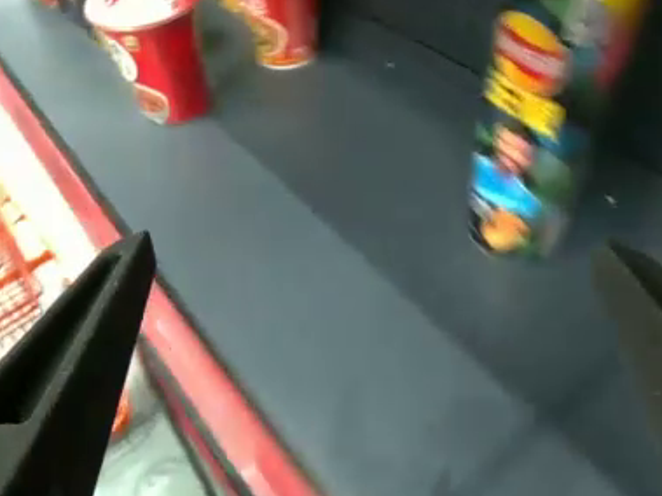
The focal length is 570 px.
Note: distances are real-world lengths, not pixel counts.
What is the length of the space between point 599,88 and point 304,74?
30.7 cm

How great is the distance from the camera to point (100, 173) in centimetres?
48.6

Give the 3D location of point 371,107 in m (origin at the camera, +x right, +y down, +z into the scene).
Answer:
(0.035, -0.121, 0.496)

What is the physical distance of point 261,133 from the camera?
0.49 meters

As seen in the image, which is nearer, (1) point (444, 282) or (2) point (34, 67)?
(1) point (444, 282)

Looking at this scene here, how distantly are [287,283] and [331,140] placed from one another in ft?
0.47

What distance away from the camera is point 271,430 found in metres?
0.33

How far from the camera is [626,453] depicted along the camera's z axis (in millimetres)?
307

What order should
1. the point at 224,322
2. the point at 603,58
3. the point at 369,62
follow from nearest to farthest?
the point at 603,58 < the point at 224,322 < the point at 369,62

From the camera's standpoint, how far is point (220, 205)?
0.45 metres

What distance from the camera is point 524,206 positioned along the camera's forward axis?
13.84 inches

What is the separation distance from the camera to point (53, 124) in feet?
1.75

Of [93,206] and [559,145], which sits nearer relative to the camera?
[559,145]

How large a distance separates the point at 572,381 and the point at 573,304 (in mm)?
56

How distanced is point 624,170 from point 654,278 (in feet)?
1.18

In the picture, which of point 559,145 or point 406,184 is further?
point 406,184

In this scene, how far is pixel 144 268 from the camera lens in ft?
0.38

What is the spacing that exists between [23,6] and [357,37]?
0.41 m

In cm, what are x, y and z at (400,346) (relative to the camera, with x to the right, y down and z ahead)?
(4.5, 6.2, 36.0)

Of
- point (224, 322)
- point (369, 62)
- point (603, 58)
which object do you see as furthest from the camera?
point (369, 62)

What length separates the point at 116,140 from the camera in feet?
1.67

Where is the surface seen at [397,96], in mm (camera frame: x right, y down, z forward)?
(58, -130, 500)
